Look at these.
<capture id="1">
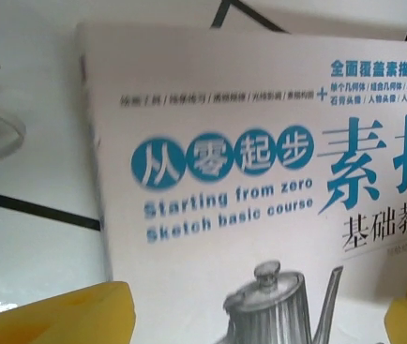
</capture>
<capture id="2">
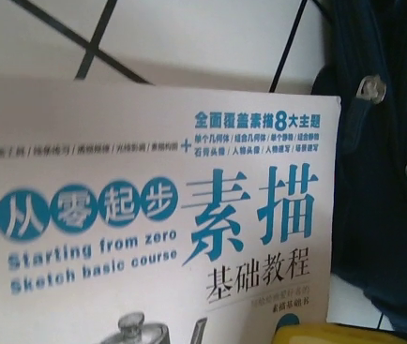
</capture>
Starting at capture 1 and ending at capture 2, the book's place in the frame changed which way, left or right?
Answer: left
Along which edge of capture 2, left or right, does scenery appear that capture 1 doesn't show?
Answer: right
